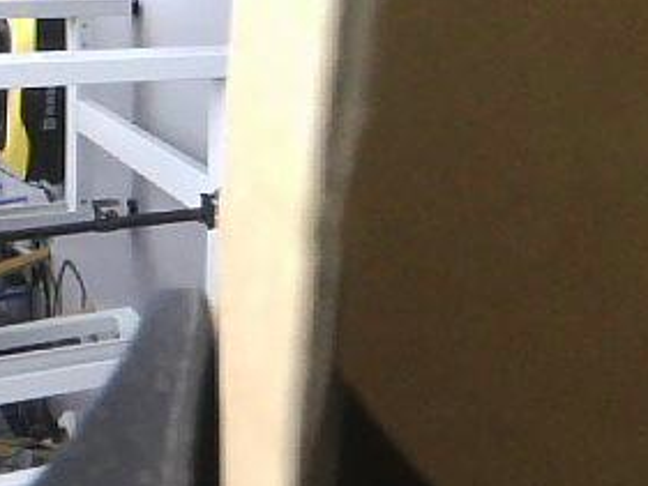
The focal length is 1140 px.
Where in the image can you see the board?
(646,38)

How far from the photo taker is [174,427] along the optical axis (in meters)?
0.09

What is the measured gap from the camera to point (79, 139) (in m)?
2.76

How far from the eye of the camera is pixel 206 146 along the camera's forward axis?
2.35 metres

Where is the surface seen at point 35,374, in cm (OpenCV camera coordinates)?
(-48.4, 22.0, 193.8)

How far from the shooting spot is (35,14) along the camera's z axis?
2.66 meters

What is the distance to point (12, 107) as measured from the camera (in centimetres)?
314.9

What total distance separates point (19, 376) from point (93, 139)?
83.9 cm

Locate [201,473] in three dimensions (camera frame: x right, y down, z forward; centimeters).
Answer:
(-1.0, 1.8, 9.4)

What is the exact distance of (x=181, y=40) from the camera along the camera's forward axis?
2.50 meters

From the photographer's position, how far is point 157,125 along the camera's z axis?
2.59 m

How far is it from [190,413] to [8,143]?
10.646 feet

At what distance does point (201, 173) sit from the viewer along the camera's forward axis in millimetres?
2116
